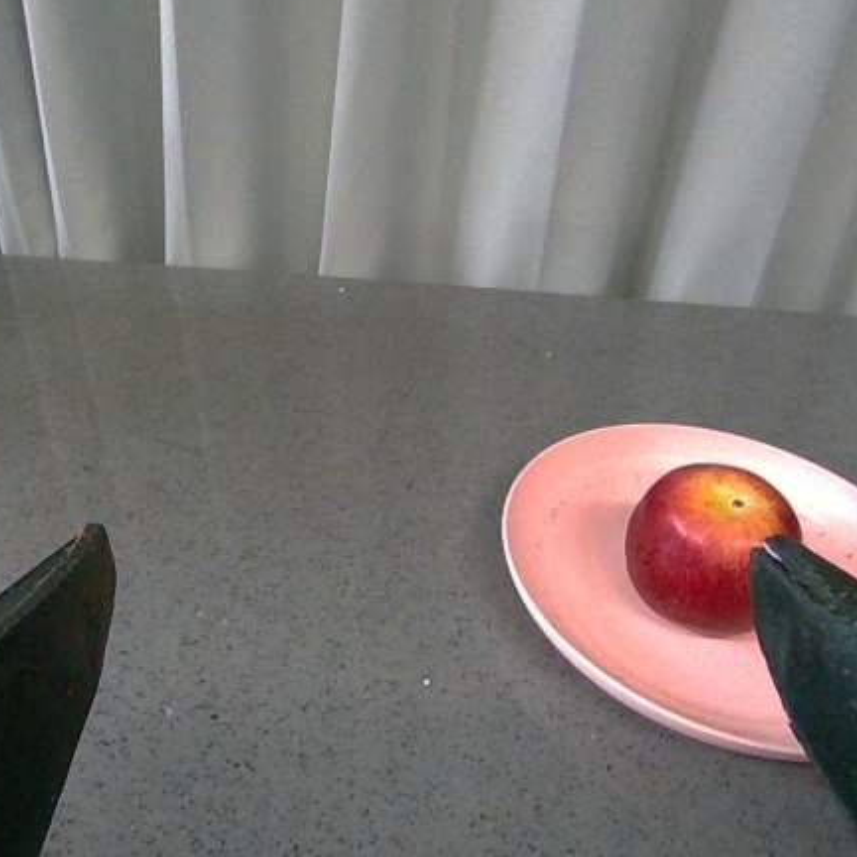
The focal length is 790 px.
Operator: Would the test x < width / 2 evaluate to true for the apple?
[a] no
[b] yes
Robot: [a] no
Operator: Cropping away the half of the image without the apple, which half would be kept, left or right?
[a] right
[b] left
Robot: [a] right
